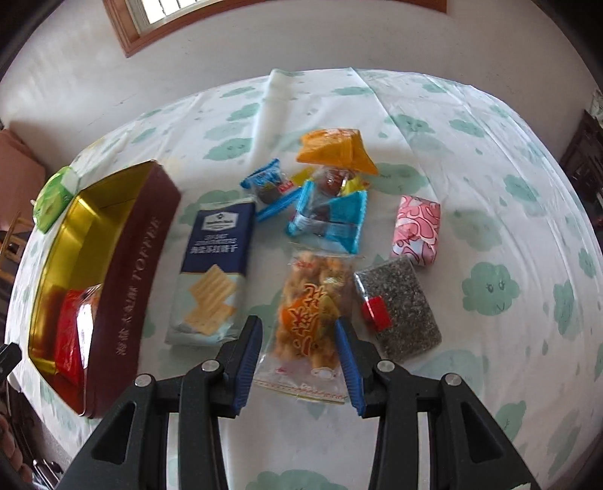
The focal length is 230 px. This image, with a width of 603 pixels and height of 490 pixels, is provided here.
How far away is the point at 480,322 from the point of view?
0.124 m

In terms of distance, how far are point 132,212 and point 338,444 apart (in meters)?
0.221

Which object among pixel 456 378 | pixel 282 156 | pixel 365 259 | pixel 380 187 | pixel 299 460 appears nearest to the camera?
pixel 456 378

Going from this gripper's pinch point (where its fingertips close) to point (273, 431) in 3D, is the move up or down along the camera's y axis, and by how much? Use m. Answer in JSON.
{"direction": "down", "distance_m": 0.070}

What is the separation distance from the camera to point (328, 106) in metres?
0.265

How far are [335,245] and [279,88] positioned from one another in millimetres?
310

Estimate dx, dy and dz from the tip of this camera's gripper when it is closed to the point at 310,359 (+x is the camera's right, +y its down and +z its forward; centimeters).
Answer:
(0.6, 1.8, -0.9)

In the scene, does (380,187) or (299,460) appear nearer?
(299,460)

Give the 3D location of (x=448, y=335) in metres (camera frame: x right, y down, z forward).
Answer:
(0.102, 0.050, 0.126)

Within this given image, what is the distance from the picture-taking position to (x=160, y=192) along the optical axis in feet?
0.595

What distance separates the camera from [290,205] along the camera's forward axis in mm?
185

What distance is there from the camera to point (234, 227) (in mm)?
164

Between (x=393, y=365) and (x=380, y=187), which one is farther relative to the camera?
(x=380, y=187)

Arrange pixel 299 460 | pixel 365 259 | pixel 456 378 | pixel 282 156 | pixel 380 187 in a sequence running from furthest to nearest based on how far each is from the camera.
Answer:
pixel 282 156, pixel 380 187, pixel 365 259, pixel 299 460, pixel 456 378

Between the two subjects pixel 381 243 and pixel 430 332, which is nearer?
pixel 430 332

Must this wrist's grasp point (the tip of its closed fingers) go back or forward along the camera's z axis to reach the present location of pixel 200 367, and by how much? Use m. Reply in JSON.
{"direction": "back", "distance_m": 0.057}

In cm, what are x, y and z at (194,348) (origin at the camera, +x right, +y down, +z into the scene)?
(-7.3, 6.3, 14.6)

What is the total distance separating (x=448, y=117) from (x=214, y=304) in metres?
0.378

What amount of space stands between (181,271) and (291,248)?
0.276 feet

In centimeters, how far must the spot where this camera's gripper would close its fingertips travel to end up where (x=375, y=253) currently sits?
7.6

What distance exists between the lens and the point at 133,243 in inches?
5.96

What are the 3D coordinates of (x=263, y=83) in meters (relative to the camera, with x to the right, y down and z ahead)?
(-0.065, -0.341, 0.347)

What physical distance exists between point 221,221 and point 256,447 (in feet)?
0.533

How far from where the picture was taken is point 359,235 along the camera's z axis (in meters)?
0.152

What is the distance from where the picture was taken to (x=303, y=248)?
17.0 centimetres

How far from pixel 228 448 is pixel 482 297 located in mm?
208

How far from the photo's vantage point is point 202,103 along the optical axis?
0.341 metres
